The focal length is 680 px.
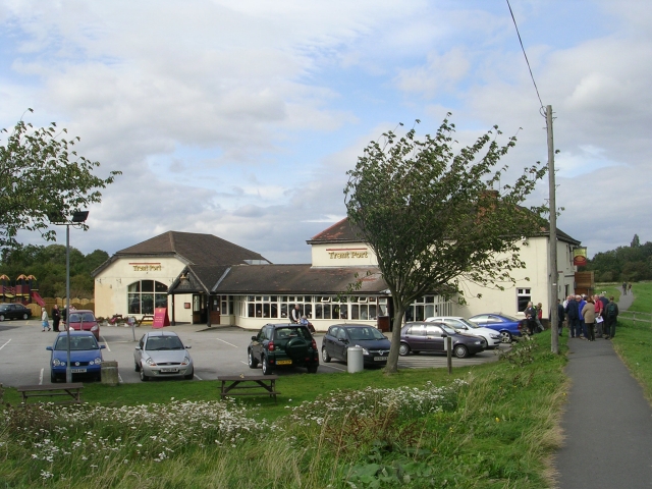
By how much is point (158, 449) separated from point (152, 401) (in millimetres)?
7217

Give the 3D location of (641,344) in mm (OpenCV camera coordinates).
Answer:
(10696, 3404, 22938)

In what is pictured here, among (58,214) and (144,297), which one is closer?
(58,214)

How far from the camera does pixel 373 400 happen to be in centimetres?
1116

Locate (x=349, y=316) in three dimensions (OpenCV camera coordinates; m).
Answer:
(1.47, 4.40, 41.44)

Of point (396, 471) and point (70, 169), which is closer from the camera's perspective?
point (396, 471)

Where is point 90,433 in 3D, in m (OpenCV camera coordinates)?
(-3.14, 2.52, 9.01)

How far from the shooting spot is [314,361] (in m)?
21.6

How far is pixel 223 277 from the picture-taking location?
48906 millimetres

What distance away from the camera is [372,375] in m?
20.5

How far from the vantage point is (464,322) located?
31.1 metres

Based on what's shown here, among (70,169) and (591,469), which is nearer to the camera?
(591,469)

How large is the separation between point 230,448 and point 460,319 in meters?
24.0

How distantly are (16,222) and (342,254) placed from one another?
29.9m

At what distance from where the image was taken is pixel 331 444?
814cm

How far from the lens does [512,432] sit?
8.84 meters

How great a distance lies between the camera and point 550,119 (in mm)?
20219

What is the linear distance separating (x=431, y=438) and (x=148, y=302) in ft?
153

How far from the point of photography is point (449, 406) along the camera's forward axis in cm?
1109

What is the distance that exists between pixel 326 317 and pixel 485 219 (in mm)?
23800

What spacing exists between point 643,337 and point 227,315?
28.4 meters

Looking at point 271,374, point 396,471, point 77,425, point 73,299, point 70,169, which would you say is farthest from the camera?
point 73,299

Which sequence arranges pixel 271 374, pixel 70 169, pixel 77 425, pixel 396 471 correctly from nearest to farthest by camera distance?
1. pixel 396 471
2. pixel 77 425
3. pixel 70 169
4. pixel 271 374
